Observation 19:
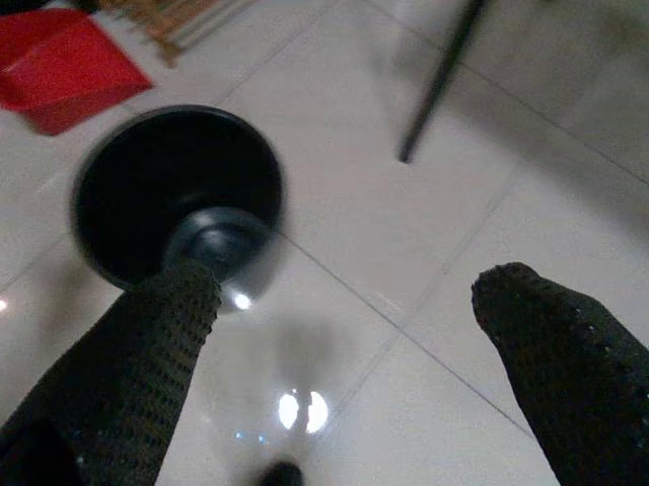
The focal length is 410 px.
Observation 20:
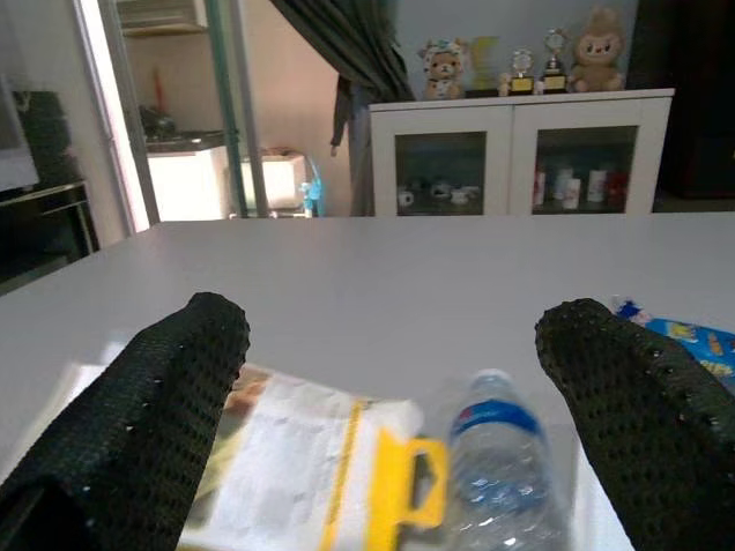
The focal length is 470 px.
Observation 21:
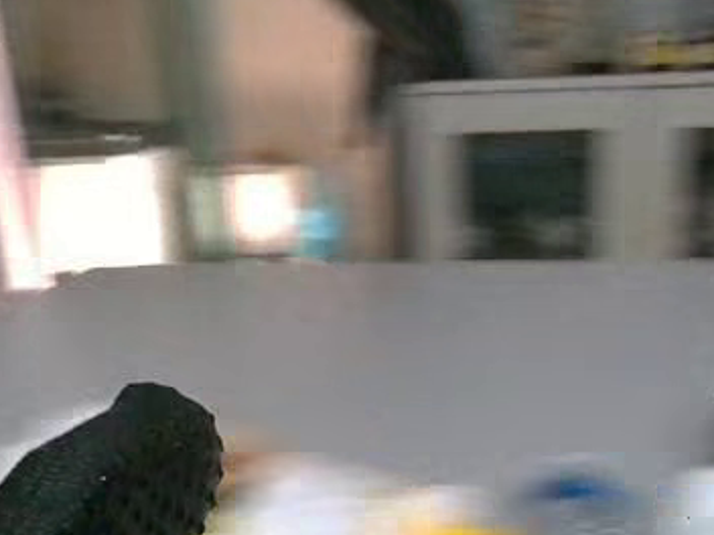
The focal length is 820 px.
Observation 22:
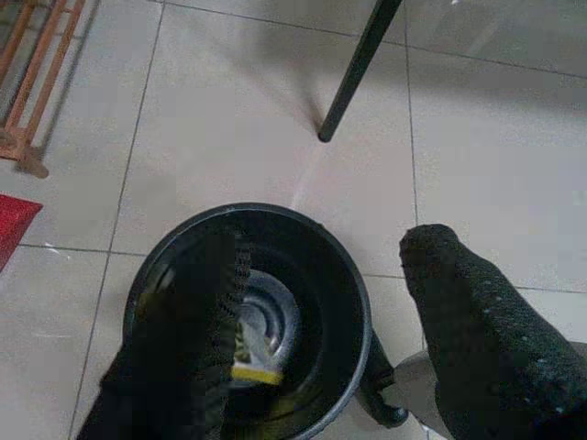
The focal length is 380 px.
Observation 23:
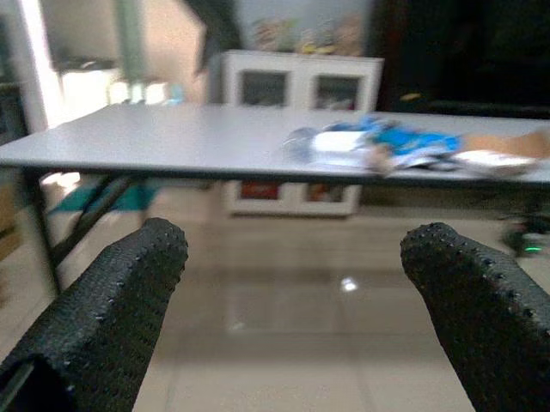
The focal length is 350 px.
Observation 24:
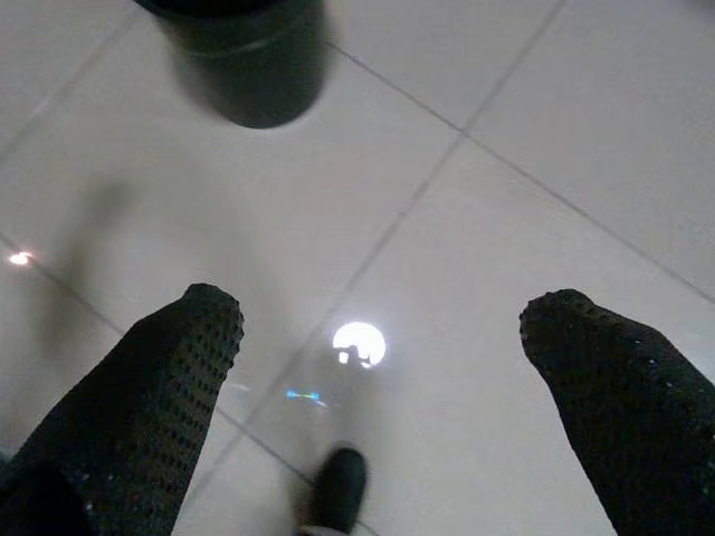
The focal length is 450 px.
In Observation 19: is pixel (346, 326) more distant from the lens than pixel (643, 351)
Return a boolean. true
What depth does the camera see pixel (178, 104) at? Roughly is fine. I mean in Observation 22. Depth: 69 centimetres.
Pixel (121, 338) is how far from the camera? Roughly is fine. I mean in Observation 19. The depth is 7 centimetres.
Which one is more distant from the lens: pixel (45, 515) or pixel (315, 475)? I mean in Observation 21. Pixel (315, 475) is the more distant one.
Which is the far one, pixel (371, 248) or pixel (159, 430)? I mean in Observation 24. The more distant is pixel (371, 248).
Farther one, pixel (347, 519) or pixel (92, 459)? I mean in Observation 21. Pixel (347, 519) is more distant.
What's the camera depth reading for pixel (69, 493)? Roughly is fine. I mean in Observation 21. The depth is 7 centimetres.
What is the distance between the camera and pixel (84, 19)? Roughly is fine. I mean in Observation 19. 85 centimetres, roughly.
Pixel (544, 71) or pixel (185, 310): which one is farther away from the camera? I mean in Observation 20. Pixel (544, 71) sits farther back.
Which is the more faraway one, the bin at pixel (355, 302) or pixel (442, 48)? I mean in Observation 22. Pixel (442, 48).
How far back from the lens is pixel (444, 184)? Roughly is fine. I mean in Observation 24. 68 centimetres or so.
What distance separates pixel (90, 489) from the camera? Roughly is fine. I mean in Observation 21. The camera is 7 centimetres from pixel (90, 489).
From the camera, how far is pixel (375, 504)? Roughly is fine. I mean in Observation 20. Pixel (375, 504) sits about 20 centimetres away.
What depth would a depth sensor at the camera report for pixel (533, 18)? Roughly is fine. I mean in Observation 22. Around 94 centimetres.
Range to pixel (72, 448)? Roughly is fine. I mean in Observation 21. It's 8 centimetres away.
